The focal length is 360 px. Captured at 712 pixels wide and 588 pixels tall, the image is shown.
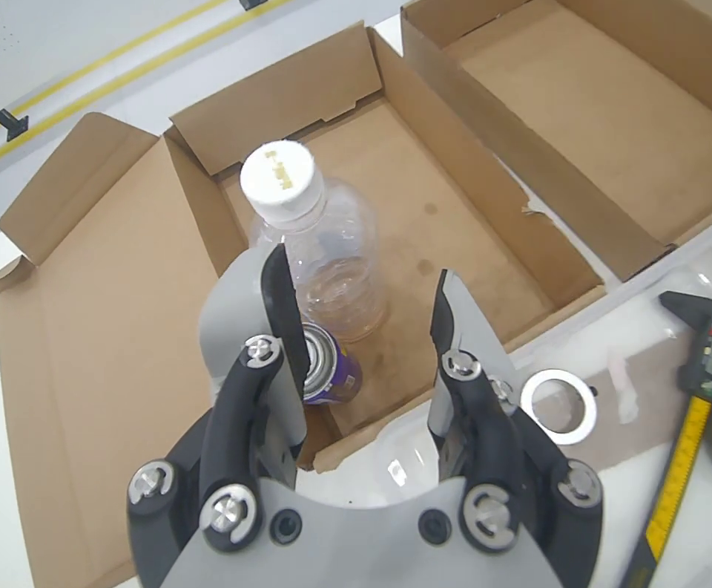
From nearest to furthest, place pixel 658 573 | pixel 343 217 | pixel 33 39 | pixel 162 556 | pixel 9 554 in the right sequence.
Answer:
pixel 162 556
pixel 343 217
pixel 658 573
pixel 9 554
pixel 33 39

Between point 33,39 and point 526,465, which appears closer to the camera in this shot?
point 526,465

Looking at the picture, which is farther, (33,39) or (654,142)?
(33,39)

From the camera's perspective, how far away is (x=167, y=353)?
0.265 m

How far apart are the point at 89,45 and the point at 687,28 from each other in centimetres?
243.5

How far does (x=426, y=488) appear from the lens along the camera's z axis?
25.5 centimetres

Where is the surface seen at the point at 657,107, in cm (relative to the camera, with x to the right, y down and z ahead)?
(29.3, -18.1, 31.6)

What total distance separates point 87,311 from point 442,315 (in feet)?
1.096

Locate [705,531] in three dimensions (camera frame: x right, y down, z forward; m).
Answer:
(0.233, 0.160, 0.216)

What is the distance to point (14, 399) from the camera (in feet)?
1.066

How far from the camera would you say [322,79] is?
332 mm

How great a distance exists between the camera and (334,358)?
19.8 cm

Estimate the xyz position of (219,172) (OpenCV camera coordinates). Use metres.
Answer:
(-0.145, -0.128, 0.369)

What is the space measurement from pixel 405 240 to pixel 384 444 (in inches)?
6.58

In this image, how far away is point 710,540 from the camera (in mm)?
214

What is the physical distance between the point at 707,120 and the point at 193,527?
483mm

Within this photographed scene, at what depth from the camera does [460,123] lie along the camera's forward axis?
10.63 inches

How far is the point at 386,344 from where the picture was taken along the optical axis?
290mm

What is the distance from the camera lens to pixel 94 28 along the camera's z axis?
64.43 inches

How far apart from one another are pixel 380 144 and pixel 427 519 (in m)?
0.345

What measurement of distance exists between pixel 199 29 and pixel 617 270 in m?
2.303

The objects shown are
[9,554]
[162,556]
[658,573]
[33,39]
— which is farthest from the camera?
[33,39]

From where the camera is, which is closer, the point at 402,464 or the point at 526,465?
the point at 526,465
